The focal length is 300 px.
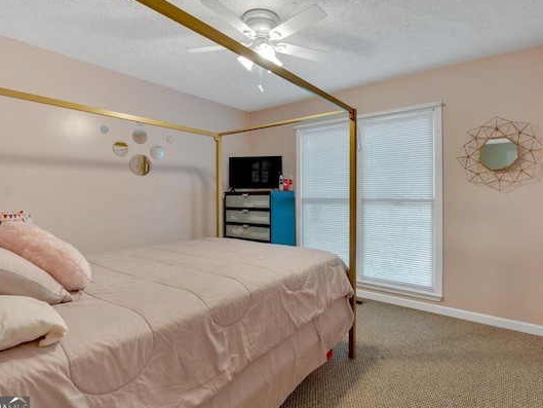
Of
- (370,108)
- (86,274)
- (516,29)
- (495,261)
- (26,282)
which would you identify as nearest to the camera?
(26,282)

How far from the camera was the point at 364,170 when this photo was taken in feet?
11.1

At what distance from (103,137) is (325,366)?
9.19 feet

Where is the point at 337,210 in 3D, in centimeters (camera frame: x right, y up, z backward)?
(81, -7, -365)

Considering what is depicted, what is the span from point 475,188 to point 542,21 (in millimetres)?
1343

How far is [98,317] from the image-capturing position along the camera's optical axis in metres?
1.04

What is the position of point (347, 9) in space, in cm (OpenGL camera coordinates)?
(51, 130, -196)

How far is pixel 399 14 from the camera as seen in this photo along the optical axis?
6.58 feet

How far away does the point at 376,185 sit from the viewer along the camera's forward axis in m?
3.31

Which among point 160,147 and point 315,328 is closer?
point 315,328

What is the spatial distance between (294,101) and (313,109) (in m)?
0.32

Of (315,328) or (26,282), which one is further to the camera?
(315,328)

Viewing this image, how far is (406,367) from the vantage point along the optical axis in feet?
6.63

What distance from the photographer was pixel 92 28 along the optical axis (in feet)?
7.54

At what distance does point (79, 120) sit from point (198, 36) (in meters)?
1.35

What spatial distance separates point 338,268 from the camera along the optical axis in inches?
80.1

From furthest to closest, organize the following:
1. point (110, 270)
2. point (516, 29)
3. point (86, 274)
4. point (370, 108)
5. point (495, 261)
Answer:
point (370, 108) → point (495, 261) → point (516, 29) → point (110, 270) → point (86, 274)

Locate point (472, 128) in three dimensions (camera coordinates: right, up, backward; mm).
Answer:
(1880, 700, -2675)

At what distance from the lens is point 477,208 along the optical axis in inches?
105

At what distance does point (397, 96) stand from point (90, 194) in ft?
10.5

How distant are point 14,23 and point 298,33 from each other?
2.02 m

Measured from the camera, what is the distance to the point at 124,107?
3.15 metres

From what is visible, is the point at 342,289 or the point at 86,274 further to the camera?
the point at 342,289
